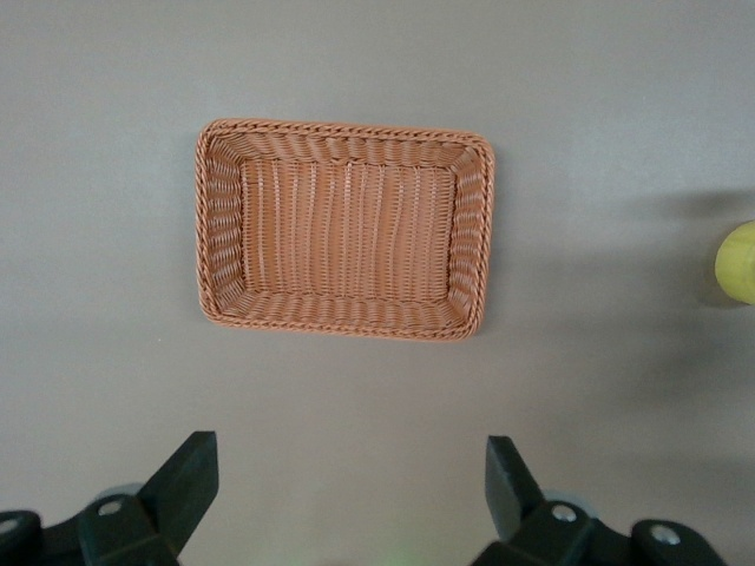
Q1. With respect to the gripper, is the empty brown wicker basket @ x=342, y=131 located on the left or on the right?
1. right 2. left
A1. 2

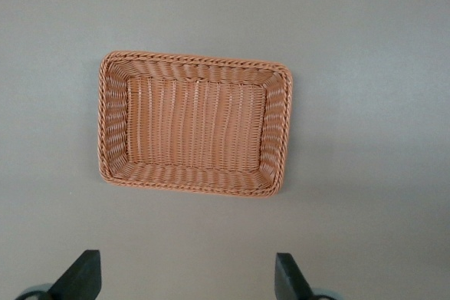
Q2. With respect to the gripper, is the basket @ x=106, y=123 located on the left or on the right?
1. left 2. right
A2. 1

